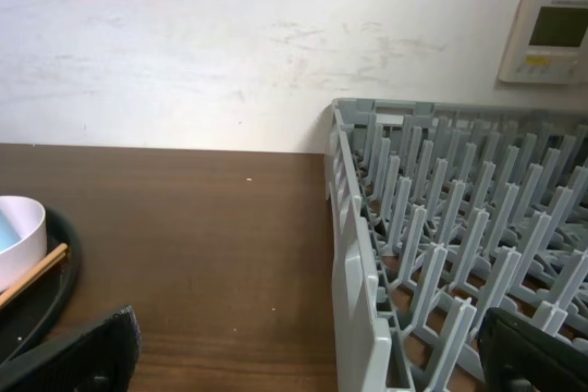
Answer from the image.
Suppose a toy car drives from the round tray at pixel 17,327 straight to the photo's left side. Does it have to cross the middle of the photo? -> No
Moving the round tray at pixel 17,327 away from the photo's centre by pushing: which side is the pusher on, left or right? -> Right
